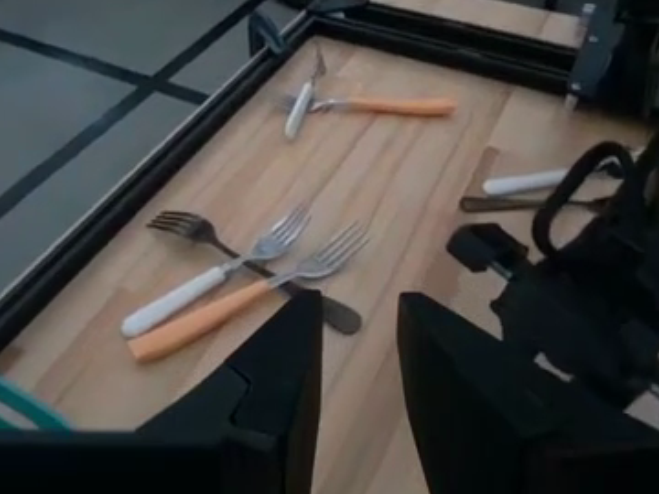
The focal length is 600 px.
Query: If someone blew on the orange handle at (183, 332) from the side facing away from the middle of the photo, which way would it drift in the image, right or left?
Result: Right.
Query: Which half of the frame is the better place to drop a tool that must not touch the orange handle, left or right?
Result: Right.
